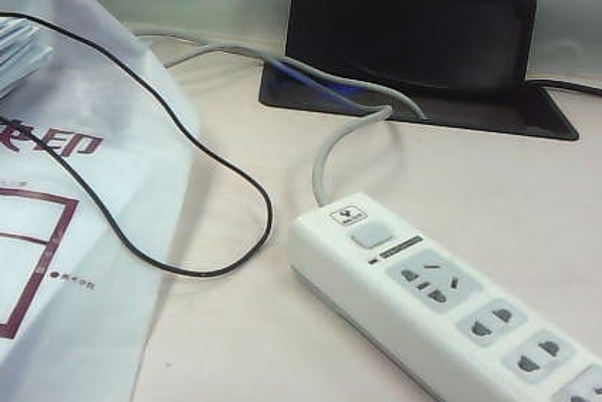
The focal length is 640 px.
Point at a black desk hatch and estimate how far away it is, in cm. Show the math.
Location: (420, 41)
Opposite edges: (287, 36), (527, 64)
Span in the image = √((527 - 287)² + (64 - 36)²) = 242 px
Actual span ≈ 22.5 cm
Depth = focal length · actual span / span in the image = 640 · 22.5 / 242 = 59.5 cm
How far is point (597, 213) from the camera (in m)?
0.43
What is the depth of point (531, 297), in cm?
35.2
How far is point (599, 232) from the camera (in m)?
0.41
